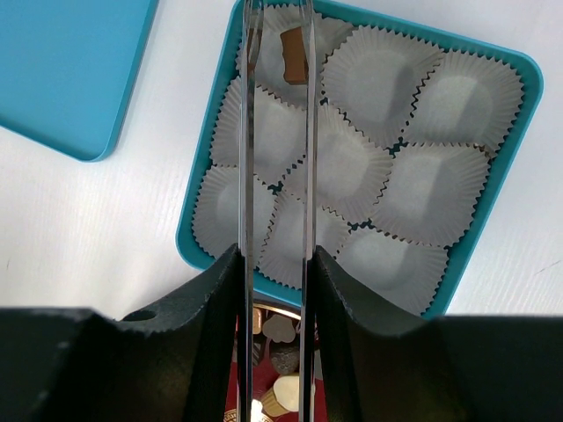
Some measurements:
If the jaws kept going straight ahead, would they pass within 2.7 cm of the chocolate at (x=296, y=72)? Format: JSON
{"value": true}

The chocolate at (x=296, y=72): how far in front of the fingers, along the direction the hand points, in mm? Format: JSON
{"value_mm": 139}

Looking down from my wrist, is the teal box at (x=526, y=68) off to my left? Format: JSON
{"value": false}

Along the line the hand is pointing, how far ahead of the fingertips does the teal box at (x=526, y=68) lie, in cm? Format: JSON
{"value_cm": 10.1}

